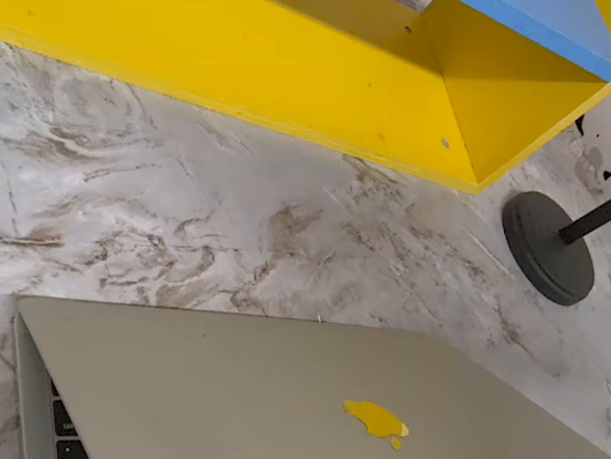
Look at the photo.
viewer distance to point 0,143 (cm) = 33.1
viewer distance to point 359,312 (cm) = 44.5
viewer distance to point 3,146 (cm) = 33.1
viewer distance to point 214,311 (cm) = 34.5
